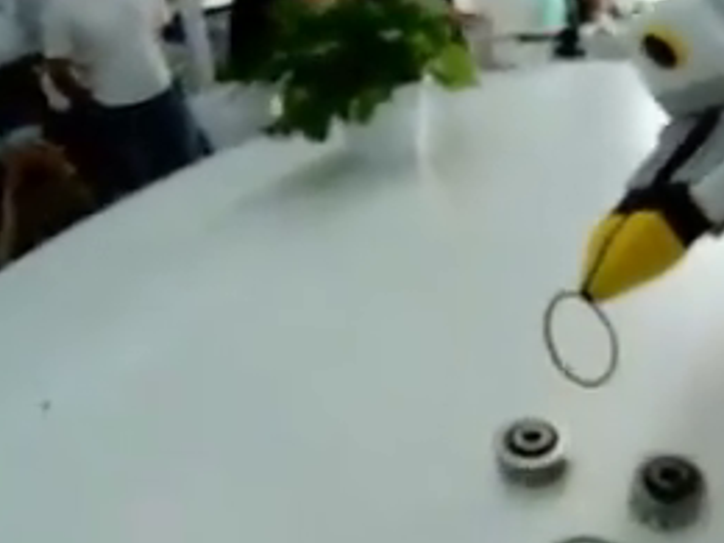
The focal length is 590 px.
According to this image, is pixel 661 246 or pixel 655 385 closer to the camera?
pixel 661 246

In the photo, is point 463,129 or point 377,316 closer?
point 377,316

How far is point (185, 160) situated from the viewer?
202.0 cm

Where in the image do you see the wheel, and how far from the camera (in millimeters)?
(530, 452), 298 millimeters

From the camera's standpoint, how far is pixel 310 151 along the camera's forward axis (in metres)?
1.16

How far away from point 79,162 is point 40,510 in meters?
1.60

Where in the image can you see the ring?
(580, 341)

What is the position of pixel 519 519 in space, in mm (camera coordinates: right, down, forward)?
(80, 128, 279)

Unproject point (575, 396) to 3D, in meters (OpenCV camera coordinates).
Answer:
(0.136, 0.080, 0.357)

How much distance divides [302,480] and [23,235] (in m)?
1.59

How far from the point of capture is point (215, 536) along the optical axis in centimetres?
31.4

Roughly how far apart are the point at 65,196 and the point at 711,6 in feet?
5.66

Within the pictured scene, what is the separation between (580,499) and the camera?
281 mm

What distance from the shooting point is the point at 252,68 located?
2.880 ft

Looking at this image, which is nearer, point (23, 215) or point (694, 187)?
point (694, 187)

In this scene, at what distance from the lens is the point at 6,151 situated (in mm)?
1493

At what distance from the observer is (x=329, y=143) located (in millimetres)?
1181

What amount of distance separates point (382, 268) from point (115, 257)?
0.46 meters

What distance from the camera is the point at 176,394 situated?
1.519 feet
